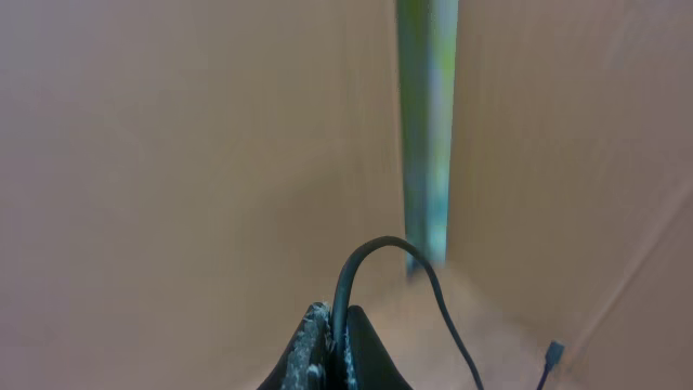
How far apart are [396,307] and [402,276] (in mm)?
50

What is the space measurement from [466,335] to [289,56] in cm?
44.9

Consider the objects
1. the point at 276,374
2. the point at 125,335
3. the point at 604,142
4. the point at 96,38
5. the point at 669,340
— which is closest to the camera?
the point at 276,374

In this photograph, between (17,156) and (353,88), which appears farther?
(353,88)

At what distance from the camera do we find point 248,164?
1.065ft

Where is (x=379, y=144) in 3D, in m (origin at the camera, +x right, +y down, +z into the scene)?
(0.040, -0.055, 0.393)

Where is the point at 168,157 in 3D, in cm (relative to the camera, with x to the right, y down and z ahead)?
(-14.3, -2.9, 28.6)

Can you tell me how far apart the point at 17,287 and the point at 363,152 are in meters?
0.325

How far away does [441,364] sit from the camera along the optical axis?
19.18 inches

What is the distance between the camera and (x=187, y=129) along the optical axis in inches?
11.07

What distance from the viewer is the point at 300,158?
13.77 inches

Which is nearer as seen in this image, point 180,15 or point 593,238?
point 180,15

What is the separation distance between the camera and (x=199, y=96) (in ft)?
0.898

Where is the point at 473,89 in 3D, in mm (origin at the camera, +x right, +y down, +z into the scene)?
(134, -107, 360)

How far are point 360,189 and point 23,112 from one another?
29.9 centimetres

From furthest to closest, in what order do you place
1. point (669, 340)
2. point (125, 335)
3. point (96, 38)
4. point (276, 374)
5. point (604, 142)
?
point (125, 335), point (669, 340), point (604, 142), point (96, 38), point (276, 374)

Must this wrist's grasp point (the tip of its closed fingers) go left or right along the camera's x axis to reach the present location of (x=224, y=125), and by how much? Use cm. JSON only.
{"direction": "left", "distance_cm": 10.0}

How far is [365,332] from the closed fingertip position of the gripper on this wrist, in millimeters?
20

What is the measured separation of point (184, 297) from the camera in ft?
1.202

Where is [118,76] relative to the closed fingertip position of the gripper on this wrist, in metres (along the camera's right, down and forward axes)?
(-0.155, -0.116, 0.146)

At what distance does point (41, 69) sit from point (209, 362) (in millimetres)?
361

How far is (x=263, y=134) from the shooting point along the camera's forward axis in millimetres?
317

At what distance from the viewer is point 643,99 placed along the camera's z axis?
231 mm

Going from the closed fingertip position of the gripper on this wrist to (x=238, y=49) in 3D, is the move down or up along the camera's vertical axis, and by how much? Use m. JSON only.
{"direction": "up", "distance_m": 0.146}

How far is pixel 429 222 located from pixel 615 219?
26.3 centimetres

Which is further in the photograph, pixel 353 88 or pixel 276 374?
pixel 353 88

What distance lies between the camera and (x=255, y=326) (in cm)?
44.4
